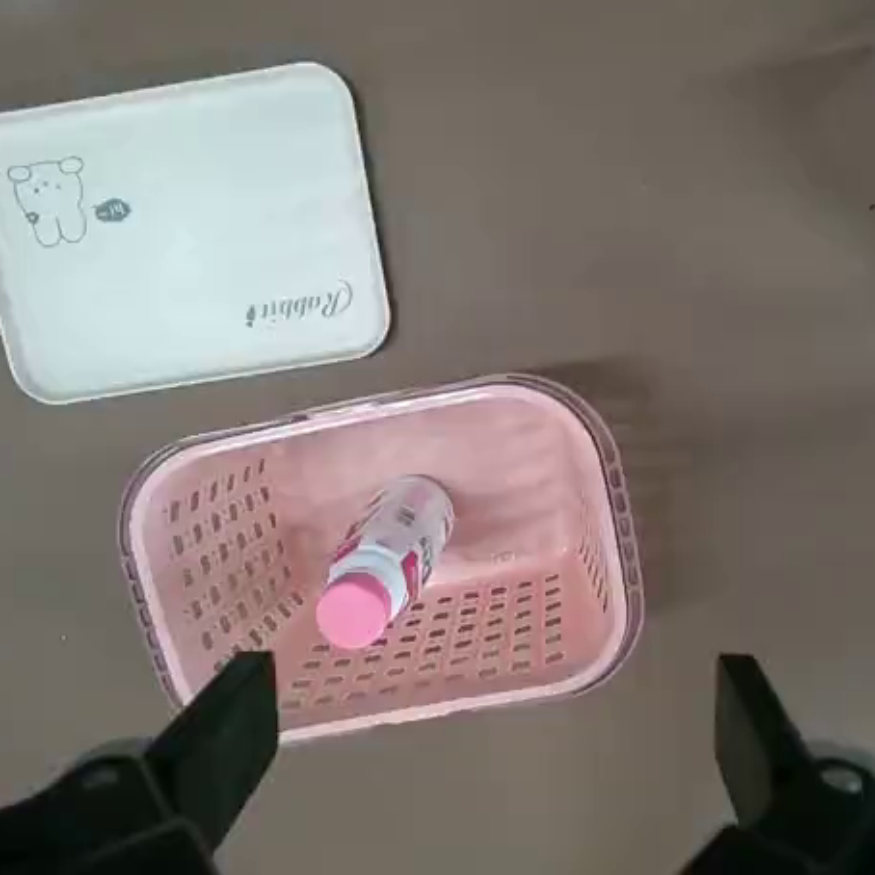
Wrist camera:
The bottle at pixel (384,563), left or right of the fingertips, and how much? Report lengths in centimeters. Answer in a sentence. The horizontal offset in the image from the tool tip to the bottle at pixel (384,563) is 8.7cm to the left.
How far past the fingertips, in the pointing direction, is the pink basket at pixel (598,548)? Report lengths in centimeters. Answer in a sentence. The along-axis distance from the fingertips to the pink basket at pixel (598,548) works out to 30.9cm.
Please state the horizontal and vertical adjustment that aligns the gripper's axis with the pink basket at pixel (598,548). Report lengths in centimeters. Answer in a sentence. The in-plane displacement from the gripper axis to the pink basket at pixel (598,548) amounts to 3.9cm to the right and 6.7cm down.
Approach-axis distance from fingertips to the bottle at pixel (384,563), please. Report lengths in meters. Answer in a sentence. Depth-wise, along the approach, the bottle at pixel (384,563) lies in front of the fingers by 0.270m.
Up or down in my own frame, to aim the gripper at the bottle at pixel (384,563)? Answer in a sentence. In the gripper's frame, the vertical direction toward the bottle at pixel (384,563) is down.
